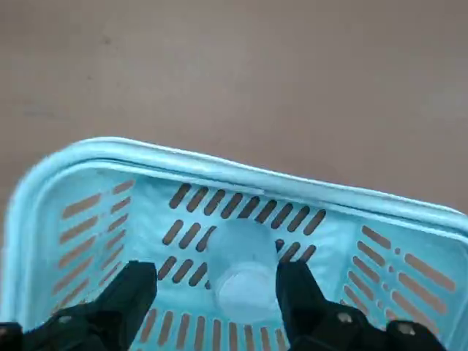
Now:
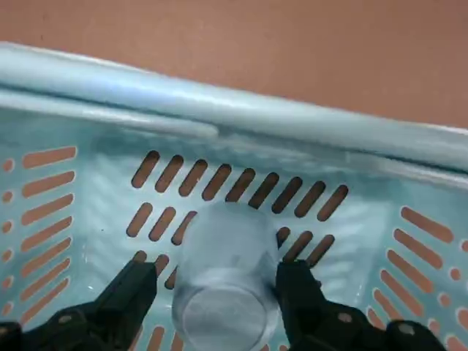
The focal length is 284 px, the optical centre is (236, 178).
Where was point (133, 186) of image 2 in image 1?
[170, 207]
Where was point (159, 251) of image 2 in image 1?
[186, 256]
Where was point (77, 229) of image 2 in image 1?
[128, 238]
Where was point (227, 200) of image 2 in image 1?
[239, 218]
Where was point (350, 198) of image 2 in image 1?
[327, 219]
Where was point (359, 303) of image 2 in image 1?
[334, 295]
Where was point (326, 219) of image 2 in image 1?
[310, 234]
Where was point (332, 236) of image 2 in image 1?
[314, 246]
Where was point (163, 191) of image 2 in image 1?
[192, 211]
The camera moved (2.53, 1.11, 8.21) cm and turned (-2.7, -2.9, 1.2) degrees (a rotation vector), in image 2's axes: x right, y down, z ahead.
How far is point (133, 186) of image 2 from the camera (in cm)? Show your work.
Same point in image 1: (170, 207)
Lens distortion: small
Without the rotation = (170, 207) rotated by (2.7, 2.9, -1.2) degrees = (186, 195)
Disparity in x = 186 − 133 = 53 px
Pixels from centre = 186 − 236 = -50 px
Depth = (focal length × move right − pixels from centre × move ahead) / disparity = (284 × 2.53 − (-50) × 8.21) / 53 = (718.52 − (-410.5)) / 53 = 1129.02 / 53 = 21.3 cm
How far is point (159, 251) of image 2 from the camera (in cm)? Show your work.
Same point in image 1: (186, 256)
Lens distortion: small
Without the rotation = (186, 256) rotated by (2.7, 2.9, -1.2) degrees = (203, 242)
Disparity in x = 203 − 159 = 44 px
Pixels from centre = 203 − 236 = -33 px
Depth = (focal length × move right − pixels from centre × move ahead) / disparity = (284 × 2.53 − (-33) × 8.21) / 44 = (718.52 − (-270.93)) / 44 = 989.45 / 44 = 22.5 cm
